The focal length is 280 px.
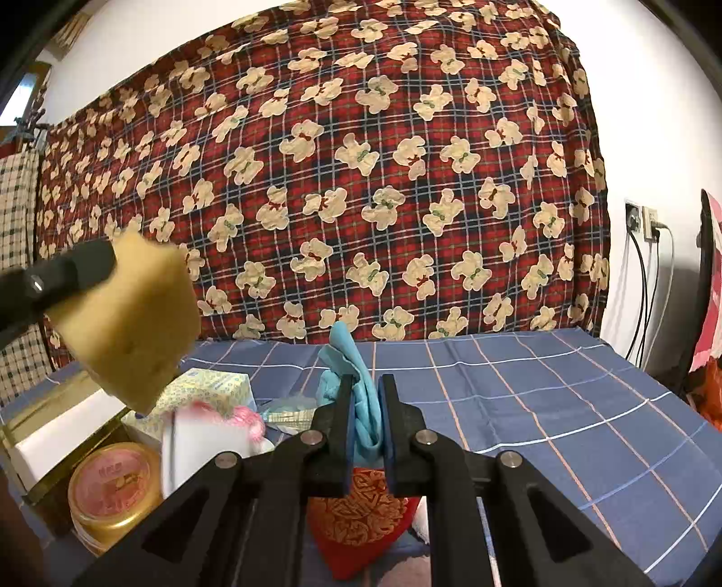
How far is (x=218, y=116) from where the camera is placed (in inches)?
15.20

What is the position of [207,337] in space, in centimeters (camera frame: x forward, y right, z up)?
(50.8, -32.4, -5.6)

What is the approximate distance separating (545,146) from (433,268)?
0.358 metres

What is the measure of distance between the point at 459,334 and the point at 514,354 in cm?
12.3

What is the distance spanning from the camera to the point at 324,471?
0.224 ft

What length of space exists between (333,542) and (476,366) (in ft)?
1.048

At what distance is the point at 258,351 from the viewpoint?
18.16 inches

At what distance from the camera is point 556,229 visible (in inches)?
16.98

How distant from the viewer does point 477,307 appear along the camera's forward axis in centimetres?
48.4

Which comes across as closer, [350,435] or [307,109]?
[350,435]

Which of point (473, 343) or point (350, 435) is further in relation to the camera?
point (473, 343)

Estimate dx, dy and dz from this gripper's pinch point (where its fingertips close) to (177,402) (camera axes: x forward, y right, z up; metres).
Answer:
(0.082, -0.180, -0.051)

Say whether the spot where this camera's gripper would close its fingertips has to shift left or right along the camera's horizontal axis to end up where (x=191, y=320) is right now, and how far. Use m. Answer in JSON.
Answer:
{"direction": "left", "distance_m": 0.081}

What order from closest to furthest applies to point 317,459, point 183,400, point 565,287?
point 317,459
point 183,400
point 565,287

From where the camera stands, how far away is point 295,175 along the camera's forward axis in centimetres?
41.1

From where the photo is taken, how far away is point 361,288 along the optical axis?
1.586 ft

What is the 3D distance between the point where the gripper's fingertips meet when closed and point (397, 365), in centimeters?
28.3

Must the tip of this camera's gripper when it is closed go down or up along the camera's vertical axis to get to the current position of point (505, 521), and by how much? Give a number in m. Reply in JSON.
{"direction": "down", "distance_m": 0.016}

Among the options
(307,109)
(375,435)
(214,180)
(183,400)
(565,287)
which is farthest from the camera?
(565,287)

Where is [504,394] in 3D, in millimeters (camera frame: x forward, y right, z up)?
(301, 173, -103)

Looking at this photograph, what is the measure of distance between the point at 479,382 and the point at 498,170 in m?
0.362

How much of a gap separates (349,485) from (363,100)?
50.2 cm

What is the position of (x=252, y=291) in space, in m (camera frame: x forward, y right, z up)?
(0.474, -0.202, 0.036)

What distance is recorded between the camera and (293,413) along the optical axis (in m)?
0.255

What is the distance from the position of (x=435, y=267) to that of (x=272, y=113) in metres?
0.403

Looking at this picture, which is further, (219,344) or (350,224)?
(219,344)

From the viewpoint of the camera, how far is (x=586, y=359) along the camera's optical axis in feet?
1.124
